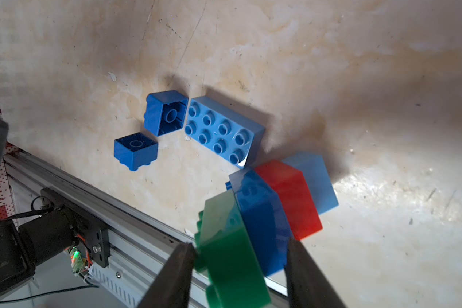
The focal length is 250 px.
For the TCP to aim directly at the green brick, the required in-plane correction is 0.0 centimetres to the left and 0.3 centimetres down.
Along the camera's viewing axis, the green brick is 8.9 centimetres out.
